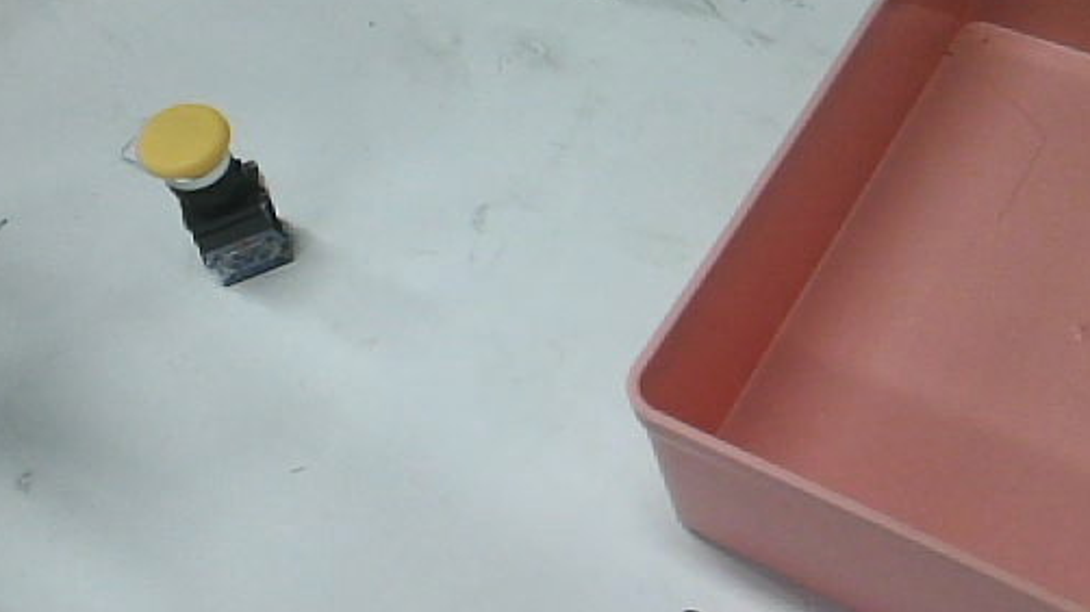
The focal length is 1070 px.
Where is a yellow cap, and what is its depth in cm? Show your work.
Pixel: (185, 142)
Edge pixels: (137, 142), (229, 142)
Apparent size = 229 - 137 = 92 px
True size ≈ 3.8 cm
Distance from the camera = focal length × true size / apparent size = 1070 × 3.8 / 92 = 44.2 cm
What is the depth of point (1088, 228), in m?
0.458
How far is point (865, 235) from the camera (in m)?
0.466
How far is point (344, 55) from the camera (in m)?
0.552
